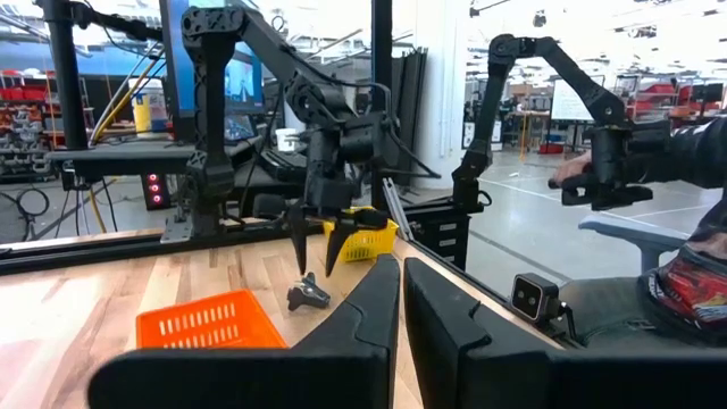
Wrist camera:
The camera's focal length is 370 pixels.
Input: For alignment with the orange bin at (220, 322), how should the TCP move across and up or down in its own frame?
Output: Left: 16.9 centimeters, down: 19.7 centimeters.
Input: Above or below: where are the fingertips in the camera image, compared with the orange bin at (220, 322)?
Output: Above.
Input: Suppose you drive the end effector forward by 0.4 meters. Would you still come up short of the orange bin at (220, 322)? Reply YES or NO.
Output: NO.
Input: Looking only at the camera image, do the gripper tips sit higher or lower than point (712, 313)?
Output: Higher.
